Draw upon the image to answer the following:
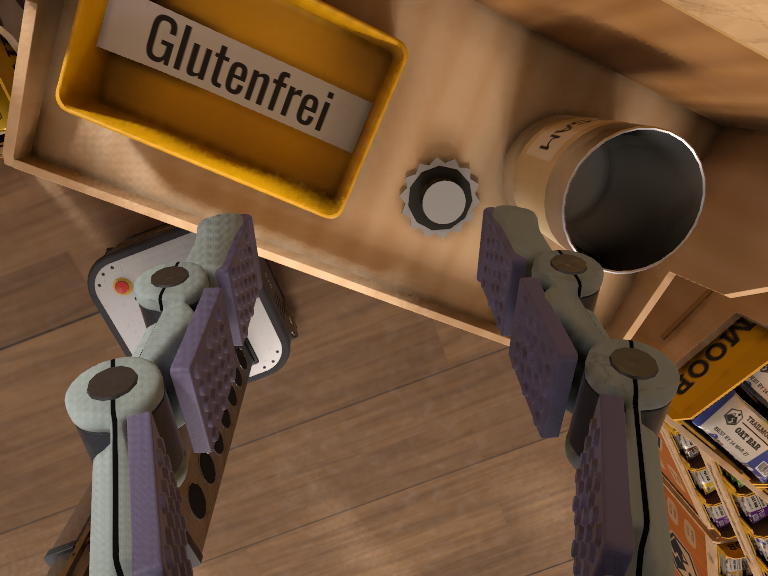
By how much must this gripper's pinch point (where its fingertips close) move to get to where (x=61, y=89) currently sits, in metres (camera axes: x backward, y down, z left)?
(-0.221, -0.125, 0.204)

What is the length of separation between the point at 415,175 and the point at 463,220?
5.8 cm

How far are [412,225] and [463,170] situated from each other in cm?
6.3

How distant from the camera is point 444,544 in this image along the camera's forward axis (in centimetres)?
212.5

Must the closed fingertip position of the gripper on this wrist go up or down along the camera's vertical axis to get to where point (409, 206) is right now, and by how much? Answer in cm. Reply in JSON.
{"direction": "up", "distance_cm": 6.7}

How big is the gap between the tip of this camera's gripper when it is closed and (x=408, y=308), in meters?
0.347

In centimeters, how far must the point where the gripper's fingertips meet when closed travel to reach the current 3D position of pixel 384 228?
34.8

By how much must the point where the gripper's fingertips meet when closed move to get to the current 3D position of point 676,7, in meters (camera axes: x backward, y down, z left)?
(-0.121, -0.128, -0.139)

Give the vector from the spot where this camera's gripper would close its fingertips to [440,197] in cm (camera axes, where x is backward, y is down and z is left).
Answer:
(-31.9, -7.2, -5.0)

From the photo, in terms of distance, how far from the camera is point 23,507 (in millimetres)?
1893

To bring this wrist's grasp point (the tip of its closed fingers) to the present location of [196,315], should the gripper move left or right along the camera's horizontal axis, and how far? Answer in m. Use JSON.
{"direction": "left", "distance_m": 0.033}

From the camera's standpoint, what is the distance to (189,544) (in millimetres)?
855

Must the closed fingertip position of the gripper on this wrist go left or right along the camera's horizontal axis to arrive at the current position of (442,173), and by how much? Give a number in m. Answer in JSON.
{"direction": "right", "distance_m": 0.052}

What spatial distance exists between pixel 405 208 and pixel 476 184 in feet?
0.208

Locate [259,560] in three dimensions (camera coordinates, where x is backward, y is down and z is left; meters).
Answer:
(-2.066, 1.004, 0.459)

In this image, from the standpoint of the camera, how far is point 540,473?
2055 millimetres

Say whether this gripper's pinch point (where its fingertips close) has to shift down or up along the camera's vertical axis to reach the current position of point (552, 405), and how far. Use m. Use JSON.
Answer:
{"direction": "down", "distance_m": 0.025}

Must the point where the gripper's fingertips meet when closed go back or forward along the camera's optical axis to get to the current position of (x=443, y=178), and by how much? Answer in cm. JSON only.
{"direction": "forward", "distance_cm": 32.7}

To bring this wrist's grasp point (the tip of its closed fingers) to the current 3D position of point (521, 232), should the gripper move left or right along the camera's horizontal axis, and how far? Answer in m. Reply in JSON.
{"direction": "right", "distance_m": 0.036}

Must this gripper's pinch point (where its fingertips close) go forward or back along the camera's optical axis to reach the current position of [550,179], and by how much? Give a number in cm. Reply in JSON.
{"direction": "forward", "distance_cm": 23.8}
